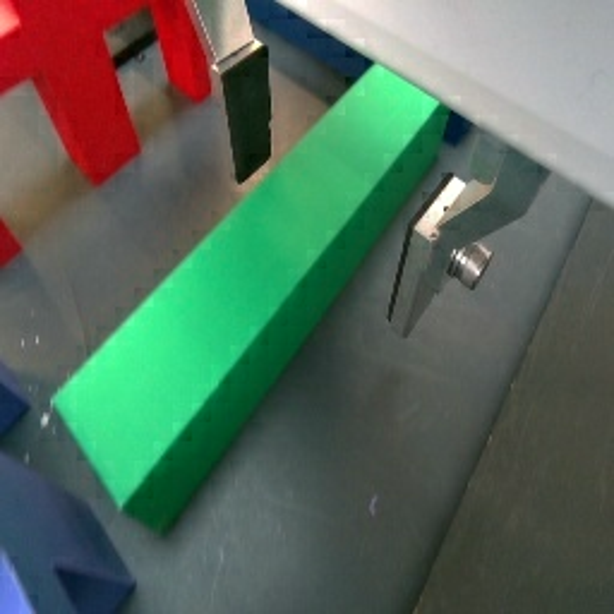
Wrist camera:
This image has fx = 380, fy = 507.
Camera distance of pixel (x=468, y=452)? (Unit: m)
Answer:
0.145 m
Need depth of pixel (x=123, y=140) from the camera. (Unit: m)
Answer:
0.204 m
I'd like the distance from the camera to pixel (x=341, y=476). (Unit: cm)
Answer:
14.1 cm
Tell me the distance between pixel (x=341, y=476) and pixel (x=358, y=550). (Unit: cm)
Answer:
2.0 cm
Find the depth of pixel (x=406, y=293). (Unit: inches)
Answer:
4.9 in
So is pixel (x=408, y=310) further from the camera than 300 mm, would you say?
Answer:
no
